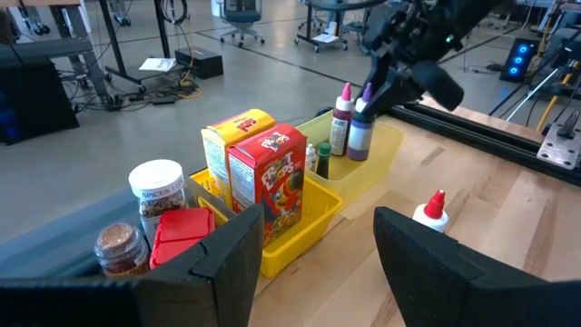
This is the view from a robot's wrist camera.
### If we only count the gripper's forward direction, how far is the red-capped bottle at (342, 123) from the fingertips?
about 36.3 centimetres

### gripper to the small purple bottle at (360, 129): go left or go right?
right

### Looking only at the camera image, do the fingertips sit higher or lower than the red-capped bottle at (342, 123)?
lower

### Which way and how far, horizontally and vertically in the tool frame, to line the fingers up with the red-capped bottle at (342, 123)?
6.7 centimetres right, 3.9 centimetres down

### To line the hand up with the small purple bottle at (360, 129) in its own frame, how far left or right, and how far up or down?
8.9 centimetres right, 4.2 centimetres down

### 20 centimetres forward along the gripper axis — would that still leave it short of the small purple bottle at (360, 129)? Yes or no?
yes

